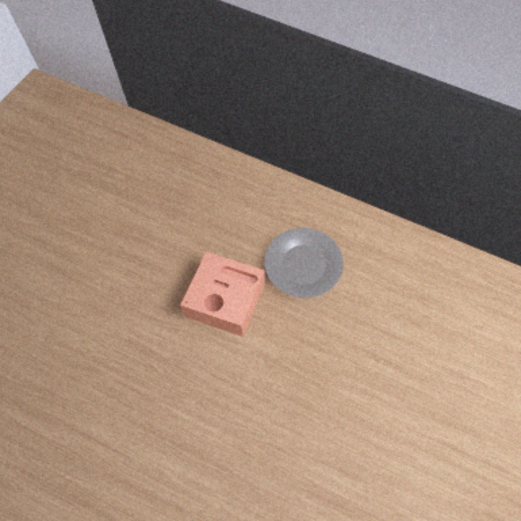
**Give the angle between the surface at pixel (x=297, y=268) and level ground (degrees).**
0 degrees

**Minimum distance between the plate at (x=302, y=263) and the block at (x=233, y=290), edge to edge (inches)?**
0.4 inches

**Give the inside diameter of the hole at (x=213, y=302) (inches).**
1.5 inches

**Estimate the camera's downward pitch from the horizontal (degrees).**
62 degrees

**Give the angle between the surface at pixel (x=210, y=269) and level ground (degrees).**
0 degrees

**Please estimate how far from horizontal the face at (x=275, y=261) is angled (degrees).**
20 degrees

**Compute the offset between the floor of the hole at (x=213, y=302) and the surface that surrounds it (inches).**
1.5 inches

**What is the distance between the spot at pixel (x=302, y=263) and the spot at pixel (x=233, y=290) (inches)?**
7.3 inches

